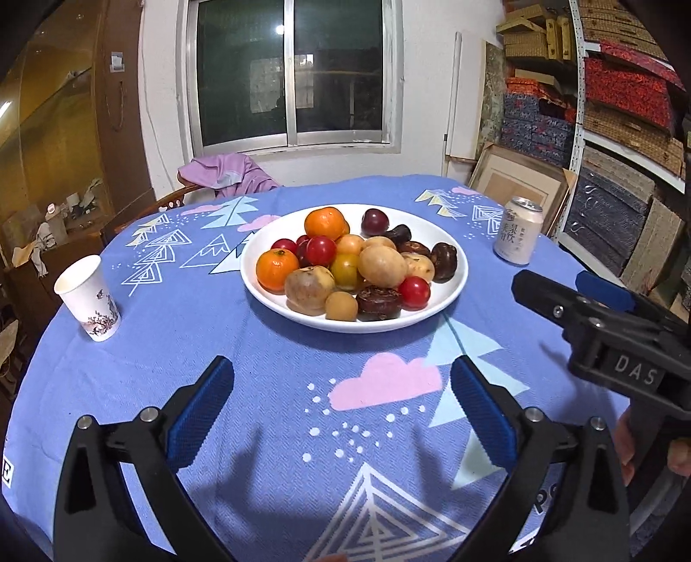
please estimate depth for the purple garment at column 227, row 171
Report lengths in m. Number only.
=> 0.953
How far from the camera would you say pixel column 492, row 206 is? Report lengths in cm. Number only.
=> 49.0
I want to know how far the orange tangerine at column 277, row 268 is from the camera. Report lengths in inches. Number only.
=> 10.0
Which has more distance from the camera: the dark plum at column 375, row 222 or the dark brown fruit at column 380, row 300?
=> dark plum
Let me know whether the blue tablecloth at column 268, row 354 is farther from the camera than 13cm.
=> yep
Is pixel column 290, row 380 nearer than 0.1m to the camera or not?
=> nope
